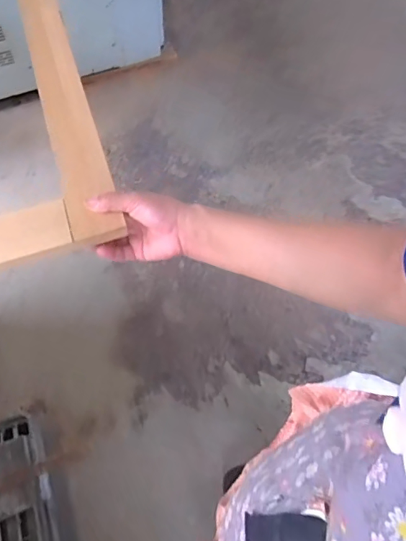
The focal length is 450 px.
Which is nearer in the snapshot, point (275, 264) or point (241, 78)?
point (275, 264)

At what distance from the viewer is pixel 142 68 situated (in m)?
1.785

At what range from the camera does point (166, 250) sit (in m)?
0.496

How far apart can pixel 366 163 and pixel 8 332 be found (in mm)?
1373

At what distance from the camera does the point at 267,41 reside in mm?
2024

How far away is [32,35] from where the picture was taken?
597 mm

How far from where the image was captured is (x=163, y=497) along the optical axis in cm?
124.9

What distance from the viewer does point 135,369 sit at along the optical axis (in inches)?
54.76

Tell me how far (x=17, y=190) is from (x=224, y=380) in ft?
3.249

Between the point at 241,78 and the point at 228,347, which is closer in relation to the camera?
the point at 228,347

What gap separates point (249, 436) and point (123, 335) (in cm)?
43.8

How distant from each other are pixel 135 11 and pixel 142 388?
1.366 metres

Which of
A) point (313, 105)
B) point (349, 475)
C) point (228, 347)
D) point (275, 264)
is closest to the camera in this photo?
point (349, 475)

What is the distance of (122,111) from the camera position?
1789mm

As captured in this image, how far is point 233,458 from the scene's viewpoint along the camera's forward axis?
1.298m

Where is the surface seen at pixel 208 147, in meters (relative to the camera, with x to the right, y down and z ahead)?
(0.016, -0.492, 1.693)

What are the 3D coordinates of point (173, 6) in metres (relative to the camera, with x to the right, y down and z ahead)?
(-0.143, -1.299, 1.989)

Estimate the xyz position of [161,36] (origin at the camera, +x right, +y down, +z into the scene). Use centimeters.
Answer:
(-17.8, -100.5, 175.0)

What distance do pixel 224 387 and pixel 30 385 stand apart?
540mm

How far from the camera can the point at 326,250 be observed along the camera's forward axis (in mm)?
440

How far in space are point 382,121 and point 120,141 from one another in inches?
42.44

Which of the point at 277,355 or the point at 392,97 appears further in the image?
the point at 392,97

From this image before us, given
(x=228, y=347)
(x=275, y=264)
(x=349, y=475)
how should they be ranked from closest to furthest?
(x=349, y=475) → (x=275, y=264) → (x=228, y=347)
